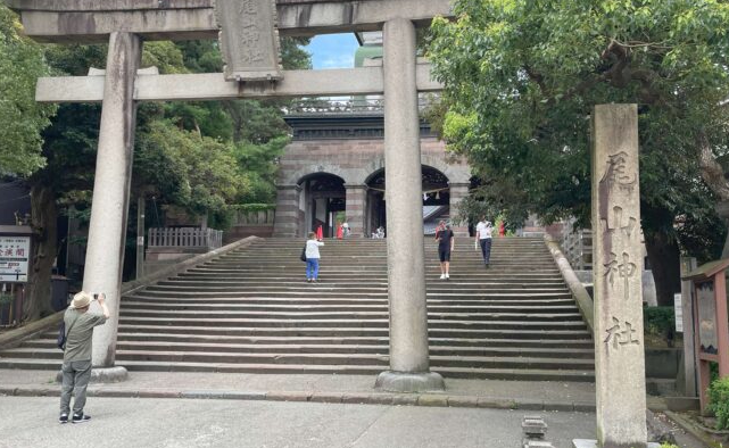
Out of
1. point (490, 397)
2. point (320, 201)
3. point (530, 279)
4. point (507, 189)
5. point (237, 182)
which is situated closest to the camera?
point (490, 397)

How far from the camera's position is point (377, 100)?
30250 mm

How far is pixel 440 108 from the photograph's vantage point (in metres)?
17.6

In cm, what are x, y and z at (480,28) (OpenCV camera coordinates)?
(138, -232, 771)

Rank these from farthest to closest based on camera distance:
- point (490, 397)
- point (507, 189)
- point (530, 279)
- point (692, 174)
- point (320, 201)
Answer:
1. point (320, 201)
2. point (530, 279)
3. point (507, 189)
4. point (692, 174)
5. point (490, 397)

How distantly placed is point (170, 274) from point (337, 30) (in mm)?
10510

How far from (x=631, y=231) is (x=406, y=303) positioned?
486 cm

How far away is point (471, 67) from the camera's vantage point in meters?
7.75

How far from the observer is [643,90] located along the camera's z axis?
7947mm

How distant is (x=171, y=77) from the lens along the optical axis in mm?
12010

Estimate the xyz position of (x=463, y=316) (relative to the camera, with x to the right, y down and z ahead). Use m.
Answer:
(2.26, 2.11, 14.88)

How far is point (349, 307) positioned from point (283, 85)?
623 cm

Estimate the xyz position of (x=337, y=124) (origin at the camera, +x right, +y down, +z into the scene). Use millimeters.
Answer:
(-1236, -4552, 30020)

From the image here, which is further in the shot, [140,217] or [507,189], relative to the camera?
[140,217]

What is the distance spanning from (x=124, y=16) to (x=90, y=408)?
22.8ft

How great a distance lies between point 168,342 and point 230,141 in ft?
46.6

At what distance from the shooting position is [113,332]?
464 inches

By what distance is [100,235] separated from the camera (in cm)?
1167

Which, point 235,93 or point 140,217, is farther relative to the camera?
point 140,217

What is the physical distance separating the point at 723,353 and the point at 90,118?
14.6 meters

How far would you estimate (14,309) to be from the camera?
16.9m

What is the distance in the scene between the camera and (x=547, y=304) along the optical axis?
50.9ft

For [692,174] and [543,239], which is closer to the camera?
[692,174]
